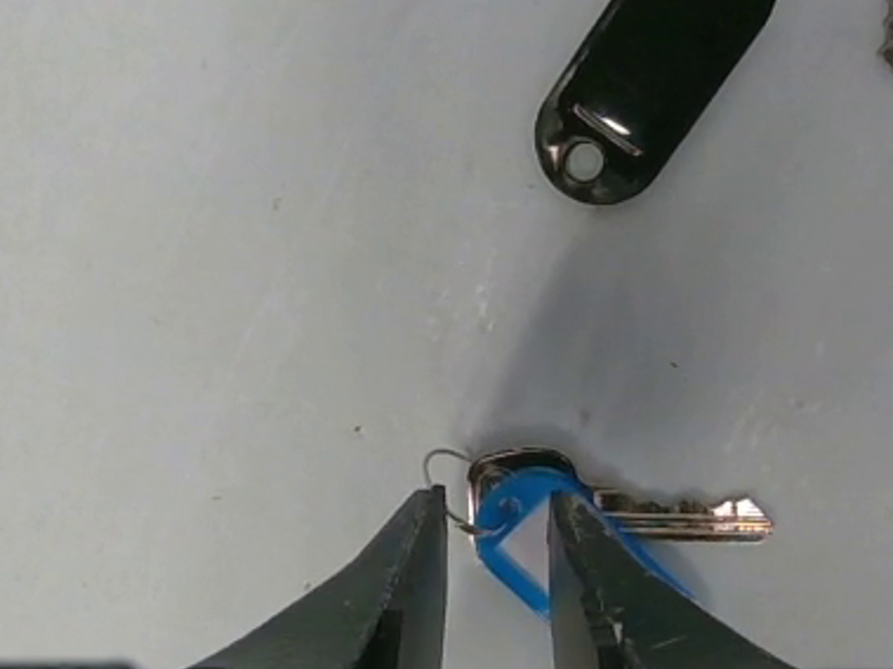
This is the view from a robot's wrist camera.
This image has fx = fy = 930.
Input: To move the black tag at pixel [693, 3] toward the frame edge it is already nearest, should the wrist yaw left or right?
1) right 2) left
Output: 2) left
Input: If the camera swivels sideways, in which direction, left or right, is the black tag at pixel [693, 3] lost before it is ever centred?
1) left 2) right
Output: 1) left
